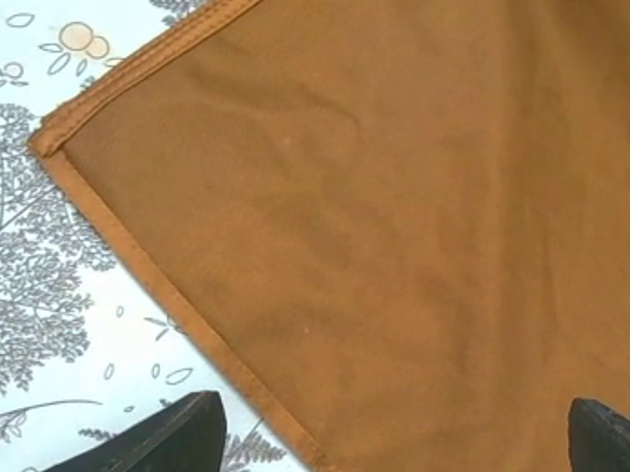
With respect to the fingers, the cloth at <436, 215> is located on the right.
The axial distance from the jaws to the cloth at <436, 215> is 14.0 cm.
